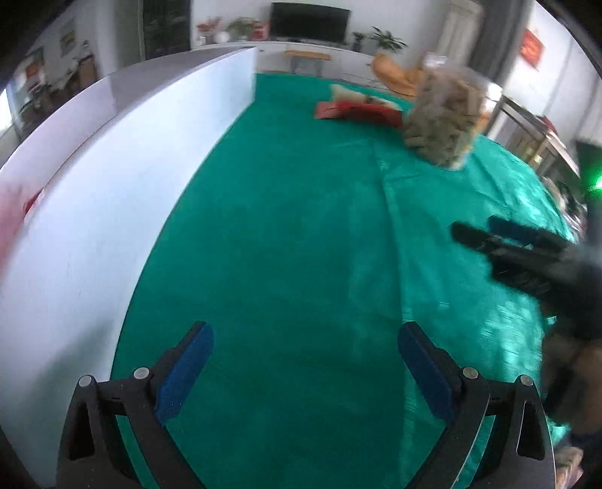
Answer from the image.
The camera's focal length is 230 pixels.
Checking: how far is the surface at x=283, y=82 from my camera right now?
38.0 centimeters
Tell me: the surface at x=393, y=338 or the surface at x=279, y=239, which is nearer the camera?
the surface at x=393, y=338
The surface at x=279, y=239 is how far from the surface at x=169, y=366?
12.0 centimeters
